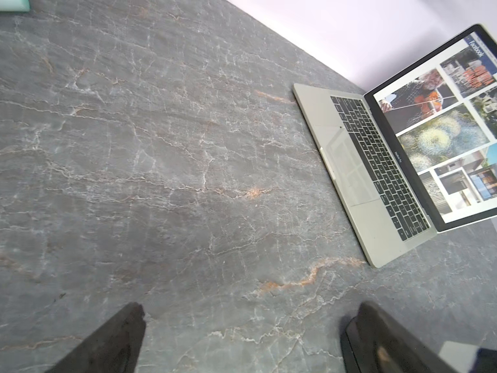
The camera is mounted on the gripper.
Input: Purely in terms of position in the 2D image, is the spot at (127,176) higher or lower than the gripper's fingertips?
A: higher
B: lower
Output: A
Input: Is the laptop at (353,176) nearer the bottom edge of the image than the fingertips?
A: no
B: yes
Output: A
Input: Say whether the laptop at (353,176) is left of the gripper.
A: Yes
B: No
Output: B
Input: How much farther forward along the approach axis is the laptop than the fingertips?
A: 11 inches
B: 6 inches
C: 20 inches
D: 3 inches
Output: A
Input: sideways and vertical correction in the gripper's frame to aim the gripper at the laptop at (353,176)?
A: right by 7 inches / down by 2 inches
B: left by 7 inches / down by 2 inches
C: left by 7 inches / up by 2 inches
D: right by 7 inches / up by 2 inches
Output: A
